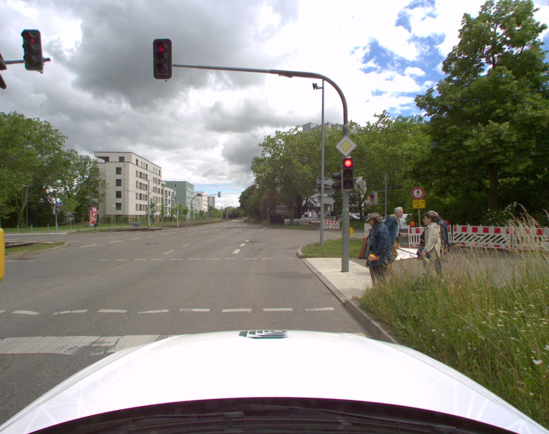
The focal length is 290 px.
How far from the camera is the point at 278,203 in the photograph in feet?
174

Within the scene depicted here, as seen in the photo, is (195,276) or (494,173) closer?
(195,276)

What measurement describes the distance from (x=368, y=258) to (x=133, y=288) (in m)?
5.11

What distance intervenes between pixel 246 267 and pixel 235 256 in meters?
2.67

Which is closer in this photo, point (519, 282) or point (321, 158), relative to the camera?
point (519, 282)

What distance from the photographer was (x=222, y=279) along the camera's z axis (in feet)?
24.3

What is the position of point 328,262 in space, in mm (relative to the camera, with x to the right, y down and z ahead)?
(1761, 1499, 9983)

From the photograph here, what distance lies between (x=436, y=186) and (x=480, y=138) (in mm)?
8293

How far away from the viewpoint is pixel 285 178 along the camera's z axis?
151 feet

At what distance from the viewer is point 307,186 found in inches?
1740

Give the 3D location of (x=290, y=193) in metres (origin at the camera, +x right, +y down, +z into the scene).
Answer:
(2.34, -3.81, 48.51)

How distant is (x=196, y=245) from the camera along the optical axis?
1657cm

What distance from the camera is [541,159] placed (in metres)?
13.6

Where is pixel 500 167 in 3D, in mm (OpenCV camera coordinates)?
(11373, -2442, 15603)

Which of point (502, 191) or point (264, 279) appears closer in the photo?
point (264, 279)

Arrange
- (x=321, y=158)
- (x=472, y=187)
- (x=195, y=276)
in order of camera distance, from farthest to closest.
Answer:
(x=472, y=187) → (x=321, y=158) → (x=195, y=276)

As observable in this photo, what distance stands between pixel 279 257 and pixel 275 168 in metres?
32.3

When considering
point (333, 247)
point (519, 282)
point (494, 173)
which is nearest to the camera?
point (519, 282)

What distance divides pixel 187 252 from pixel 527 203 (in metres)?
18.2

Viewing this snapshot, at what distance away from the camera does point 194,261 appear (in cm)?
1037

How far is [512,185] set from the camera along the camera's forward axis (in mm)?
15941

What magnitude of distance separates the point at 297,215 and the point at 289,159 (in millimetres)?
15801

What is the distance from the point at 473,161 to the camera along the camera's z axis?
14.3m
